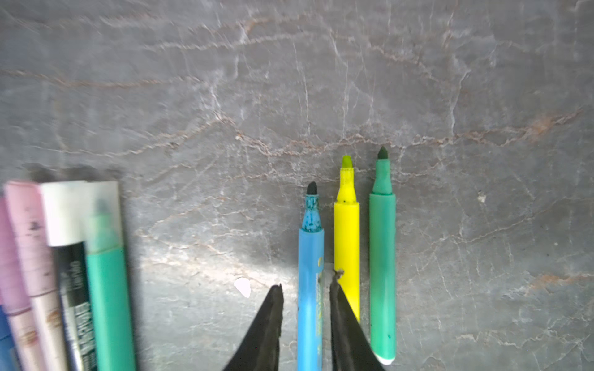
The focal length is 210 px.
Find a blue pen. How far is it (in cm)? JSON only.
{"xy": [310, 232], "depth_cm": 11.9}
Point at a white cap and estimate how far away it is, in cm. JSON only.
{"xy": [60, 194], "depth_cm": 10.8}
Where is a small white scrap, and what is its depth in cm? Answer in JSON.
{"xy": [242, 282], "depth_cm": 13.1}
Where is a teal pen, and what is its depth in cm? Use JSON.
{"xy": [106, 258], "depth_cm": 11.3}
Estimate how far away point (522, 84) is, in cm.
13.5
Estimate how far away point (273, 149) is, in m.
0.127
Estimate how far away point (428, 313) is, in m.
0.141
